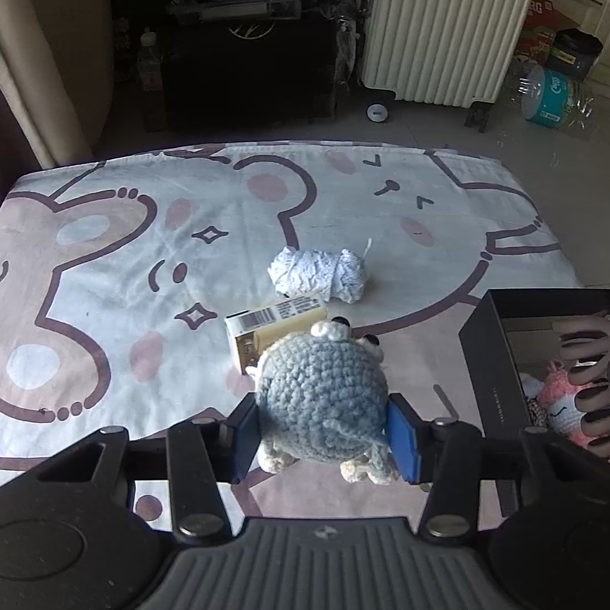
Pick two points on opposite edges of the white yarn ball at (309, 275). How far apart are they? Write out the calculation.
Physical span ≈ 8.4 cm
Endpoints: (270, 279), (366, 271)
Apparent span = √((366 − 270)² + (279 − 271)²) = 96 px
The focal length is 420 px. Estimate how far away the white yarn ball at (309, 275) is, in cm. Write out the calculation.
Distance from the camera = focal length × physical span ÷ apparent span = 420 × 8.4 ÷ 96 = 36.8 cm
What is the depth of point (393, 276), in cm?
40.8
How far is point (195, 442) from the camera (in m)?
0.09
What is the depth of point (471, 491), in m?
0.07
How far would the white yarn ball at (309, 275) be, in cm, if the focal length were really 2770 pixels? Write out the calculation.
Distance from the camera = focal length × physical span ÷ apparent span = 2770 × 8.4 ÷ 96 = 242.4 cm
